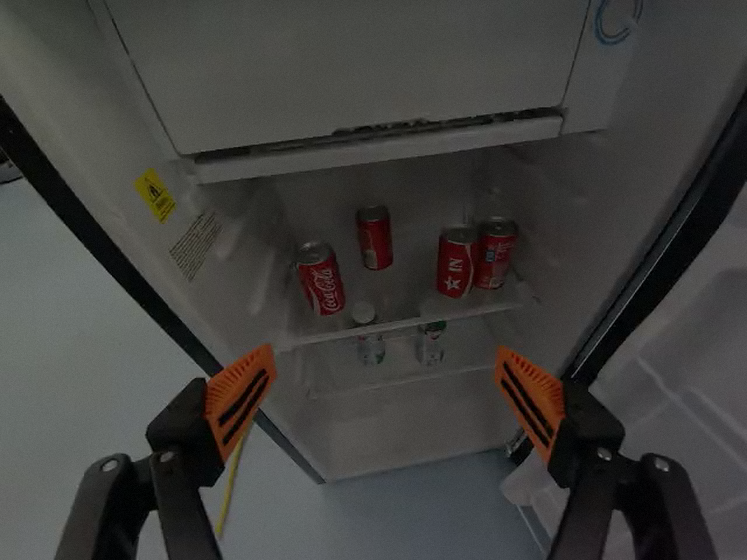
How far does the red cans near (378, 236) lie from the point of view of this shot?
457 mm

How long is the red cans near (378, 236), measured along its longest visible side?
107 mm

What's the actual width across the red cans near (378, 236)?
55 mm

